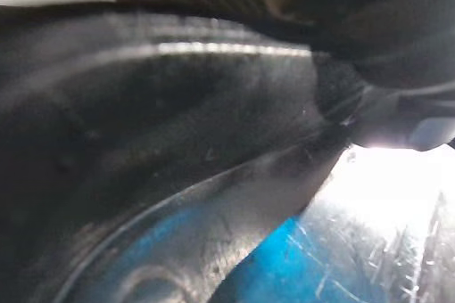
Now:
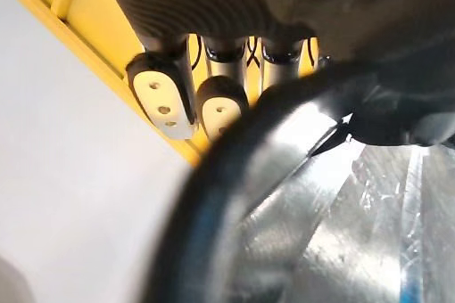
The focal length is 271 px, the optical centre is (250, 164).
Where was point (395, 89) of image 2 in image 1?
on the gripper
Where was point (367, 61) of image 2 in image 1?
on the gripper
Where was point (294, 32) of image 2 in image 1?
on the gripper
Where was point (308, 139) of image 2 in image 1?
moved
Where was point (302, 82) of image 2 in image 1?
on the gripper
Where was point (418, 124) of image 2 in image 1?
on the gripper
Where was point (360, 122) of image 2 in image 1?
on the gripper
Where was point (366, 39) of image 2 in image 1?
on the gripper
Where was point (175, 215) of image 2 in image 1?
on the gripper
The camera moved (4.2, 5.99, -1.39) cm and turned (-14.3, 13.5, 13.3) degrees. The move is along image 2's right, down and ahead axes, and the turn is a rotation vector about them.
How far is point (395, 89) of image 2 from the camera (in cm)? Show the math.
In image 1: it moves with the camera, so can't triangulate
Depth ~ 7.5 cm
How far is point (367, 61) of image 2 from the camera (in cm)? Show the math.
In image 1: it moves with the camera, so can't triangulate
Depth ~ 7.0 cm
